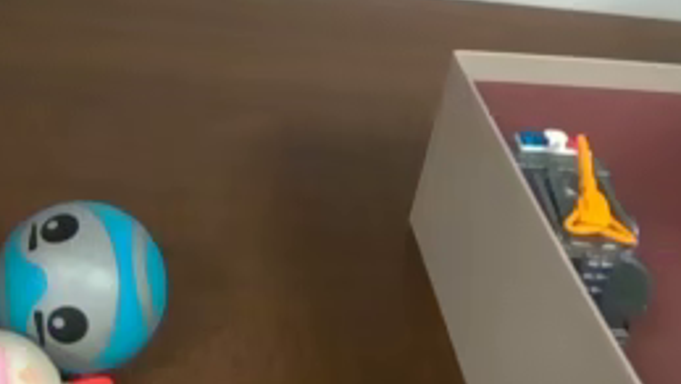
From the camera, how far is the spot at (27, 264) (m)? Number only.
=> 0.276
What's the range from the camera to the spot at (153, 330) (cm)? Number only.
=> 30.1
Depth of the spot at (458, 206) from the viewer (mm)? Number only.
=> 356
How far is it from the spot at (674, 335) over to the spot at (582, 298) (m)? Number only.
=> 0.141
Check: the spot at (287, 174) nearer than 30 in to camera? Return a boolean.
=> true
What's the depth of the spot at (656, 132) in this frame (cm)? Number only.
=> 40.4
